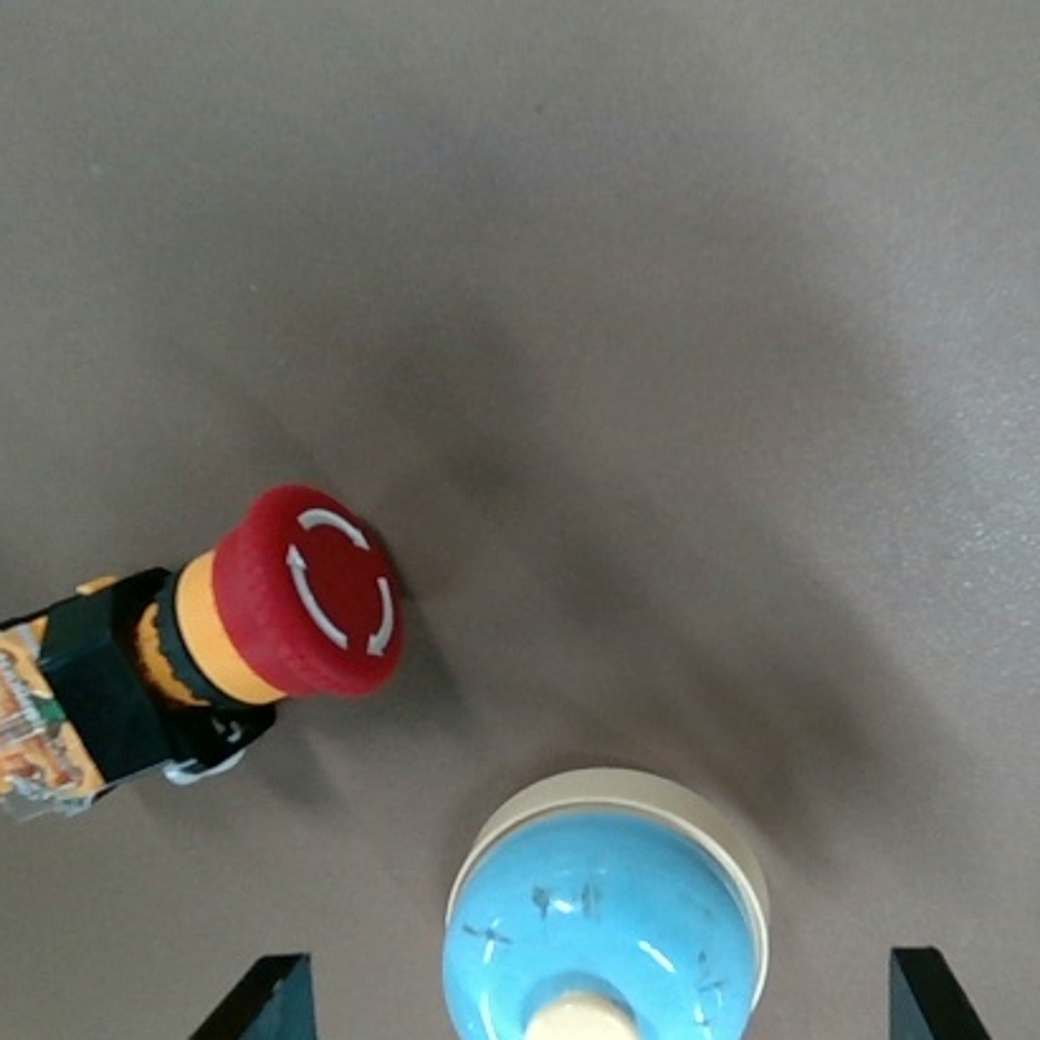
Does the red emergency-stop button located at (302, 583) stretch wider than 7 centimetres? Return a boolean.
false
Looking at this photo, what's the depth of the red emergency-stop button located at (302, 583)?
approximately 15.8 centimetres
